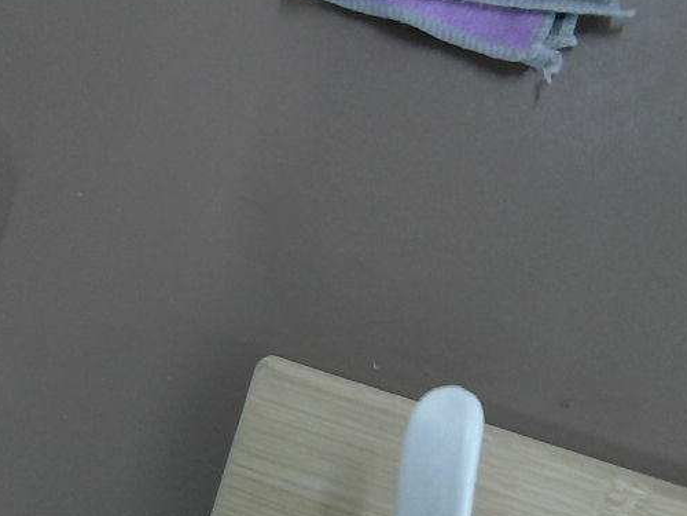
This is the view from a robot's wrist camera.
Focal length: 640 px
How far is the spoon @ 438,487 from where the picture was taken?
Approx. 141 millimeters
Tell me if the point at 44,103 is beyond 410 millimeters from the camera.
No
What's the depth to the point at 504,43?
Approx. 244 millimeters
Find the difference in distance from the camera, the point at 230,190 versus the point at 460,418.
Approx. 121 millimeters
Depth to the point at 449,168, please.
Approx. 253 millimeters
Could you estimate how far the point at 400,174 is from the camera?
Approx. 256 millimeters
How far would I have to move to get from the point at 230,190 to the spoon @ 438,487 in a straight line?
Approx. 162 millimeters
